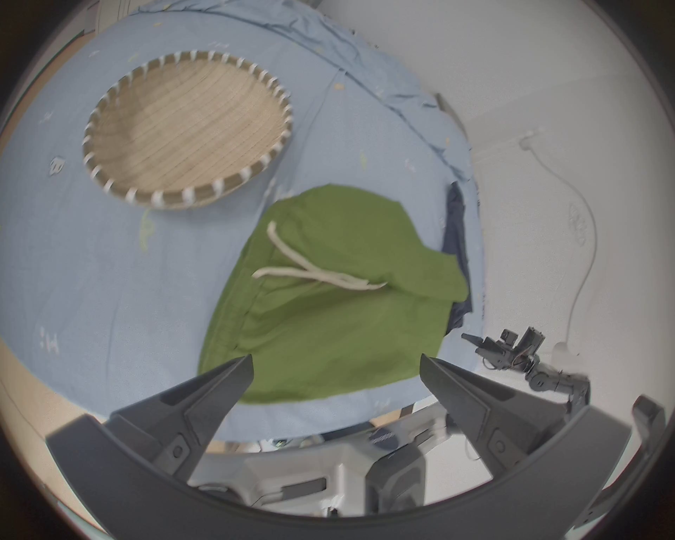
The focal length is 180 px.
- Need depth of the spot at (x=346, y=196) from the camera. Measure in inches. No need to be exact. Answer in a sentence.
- The picture puts the spot at (x=346, y=196) at a depth of 11 inches.
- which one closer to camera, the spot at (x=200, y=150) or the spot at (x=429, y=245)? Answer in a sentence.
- Of the spot at (x=200, y=150) and the spot at (x=429, y=245), the one in front from the camera's view is the spot at (x=200, y=150).
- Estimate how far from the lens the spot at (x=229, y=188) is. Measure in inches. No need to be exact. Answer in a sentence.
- The z-distance from the camera to the spot at (x=229, y=188) is 6 inches.
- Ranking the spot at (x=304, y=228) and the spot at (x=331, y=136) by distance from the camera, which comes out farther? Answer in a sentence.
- Given the spot at (x=304, y=228) and the spot at (x=331, y=136), the farther one from the lens is the spot at (x=331, y=136).
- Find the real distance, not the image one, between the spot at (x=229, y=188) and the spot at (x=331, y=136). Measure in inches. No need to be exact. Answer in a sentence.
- The spot at (x=229, y=188) and the spot at (x=331, y=136) are 11 inches apart.
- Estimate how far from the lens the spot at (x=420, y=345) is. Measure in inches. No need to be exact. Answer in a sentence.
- Along the camera's viewing axis, the spot at (x=420, y=345) is 16 inches out.
